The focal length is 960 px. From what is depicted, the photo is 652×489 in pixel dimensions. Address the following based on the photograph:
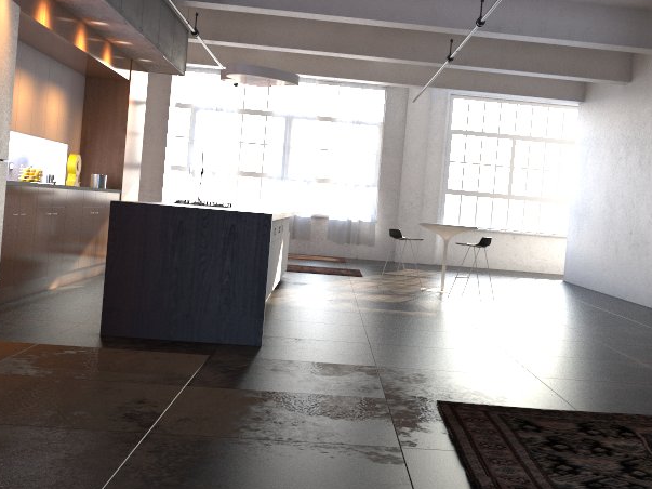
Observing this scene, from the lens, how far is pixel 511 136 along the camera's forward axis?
20.9m

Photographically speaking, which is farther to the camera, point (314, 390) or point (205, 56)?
point (205, 56)

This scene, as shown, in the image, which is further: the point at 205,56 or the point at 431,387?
the point at 205,56

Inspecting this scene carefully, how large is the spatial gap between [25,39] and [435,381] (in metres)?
5.90

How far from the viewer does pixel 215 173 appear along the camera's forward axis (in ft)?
67.6

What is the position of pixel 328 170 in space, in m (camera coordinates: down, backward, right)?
(-1.60, -20.80, 0.06)

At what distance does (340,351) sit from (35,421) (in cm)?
303

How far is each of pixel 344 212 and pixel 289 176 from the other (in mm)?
1414

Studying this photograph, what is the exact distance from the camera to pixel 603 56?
15007 millimetres

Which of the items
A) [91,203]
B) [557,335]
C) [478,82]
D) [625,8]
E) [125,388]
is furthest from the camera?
[478,82]

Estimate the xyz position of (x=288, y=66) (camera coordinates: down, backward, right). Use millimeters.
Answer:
(-3300, -17873, -693)

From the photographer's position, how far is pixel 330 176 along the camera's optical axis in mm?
20792

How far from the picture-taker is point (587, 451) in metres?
4.33

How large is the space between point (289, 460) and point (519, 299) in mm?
9569

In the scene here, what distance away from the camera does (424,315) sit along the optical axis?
10.0m

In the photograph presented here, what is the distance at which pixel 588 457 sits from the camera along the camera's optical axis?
4220mm

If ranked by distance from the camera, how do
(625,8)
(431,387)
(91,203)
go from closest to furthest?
(431,387) < (91,203) < (625,8)

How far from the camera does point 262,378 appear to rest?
5.75 metres

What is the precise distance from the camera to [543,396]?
18.9ft

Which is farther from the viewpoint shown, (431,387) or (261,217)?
(261,217)

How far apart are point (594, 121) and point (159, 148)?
795 cm

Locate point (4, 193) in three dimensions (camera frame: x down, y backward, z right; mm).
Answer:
(-415, -7995, -2562)

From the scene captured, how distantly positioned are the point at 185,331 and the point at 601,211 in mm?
10819
